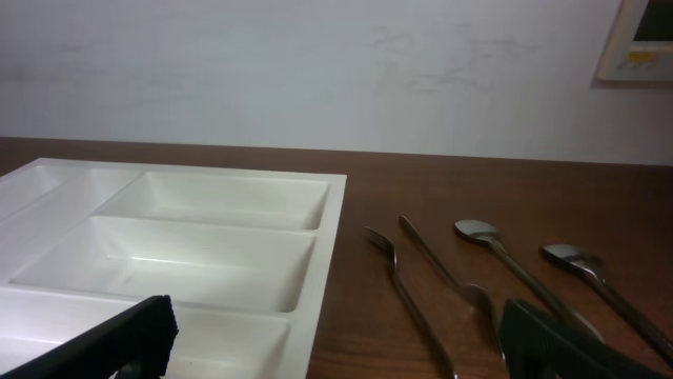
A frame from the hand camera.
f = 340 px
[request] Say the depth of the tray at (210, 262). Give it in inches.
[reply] 14 inches
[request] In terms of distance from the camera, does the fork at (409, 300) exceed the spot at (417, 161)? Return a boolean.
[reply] false
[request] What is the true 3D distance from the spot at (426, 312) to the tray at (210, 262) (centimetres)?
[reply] 22 centimetres
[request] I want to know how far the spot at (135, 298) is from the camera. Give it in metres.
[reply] 0.25 metres
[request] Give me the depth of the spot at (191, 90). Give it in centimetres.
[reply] 60 centimetres
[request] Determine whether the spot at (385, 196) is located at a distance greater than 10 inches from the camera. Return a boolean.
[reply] true
